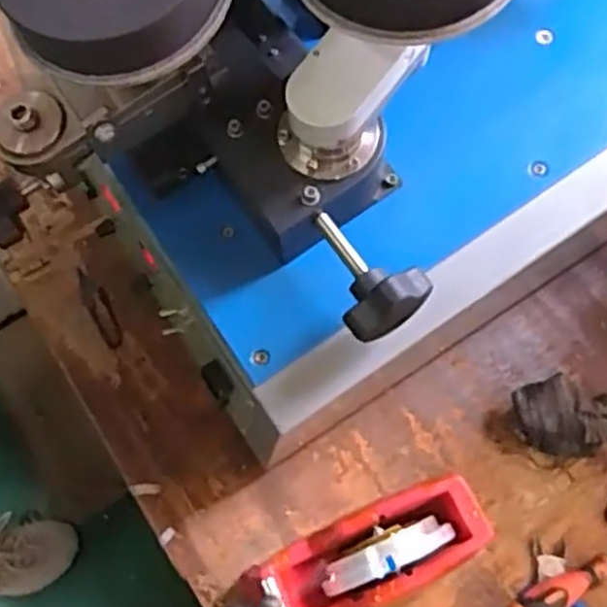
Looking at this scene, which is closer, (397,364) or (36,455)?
(397,364)

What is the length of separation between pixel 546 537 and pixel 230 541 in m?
0.28

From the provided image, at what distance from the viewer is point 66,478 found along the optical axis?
130.3 cm

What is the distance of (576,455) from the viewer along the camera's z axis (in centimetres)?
71.9

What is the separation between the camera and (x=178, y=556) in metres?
0.69

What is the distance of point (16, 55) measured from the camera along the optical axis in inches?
33.40

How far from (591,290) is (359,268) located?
1.251 ft

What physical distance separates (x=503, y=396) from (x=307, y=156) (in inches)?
14.35

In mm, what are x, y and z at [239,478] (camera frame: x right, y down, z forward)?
(-63, 164, 715)

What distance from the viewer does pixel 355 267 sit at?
53.0 centimetres

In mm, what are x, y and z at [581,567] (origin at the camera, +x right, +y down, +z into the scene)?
(242, 231, 698)

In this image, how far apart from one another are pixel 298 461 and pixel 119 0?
1.549 feet

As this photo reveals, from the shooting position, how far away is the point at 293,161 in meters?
0.53

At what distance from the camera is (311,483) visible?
28.50 inches

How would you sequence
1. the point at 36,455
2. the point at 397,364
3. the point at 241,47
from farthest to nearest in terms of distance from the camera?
1. the point at 36,455
2. the point at 397,364
3. the point at 241,47

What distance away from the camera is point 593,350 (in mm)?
780

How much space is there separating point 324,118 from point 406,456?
14.99 inches

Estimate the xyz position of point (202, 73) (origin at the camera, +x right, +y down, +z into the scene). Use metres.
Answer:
(-0.071, -0.161, 0.511)

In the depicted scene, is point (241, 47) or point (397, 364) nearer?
point (241, 47)

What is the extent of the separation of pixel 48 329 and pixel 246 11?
376 mm

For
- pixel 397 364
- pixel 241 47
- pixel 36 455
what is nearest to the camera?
pixel 241 47

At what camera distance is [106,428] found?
0.72 m
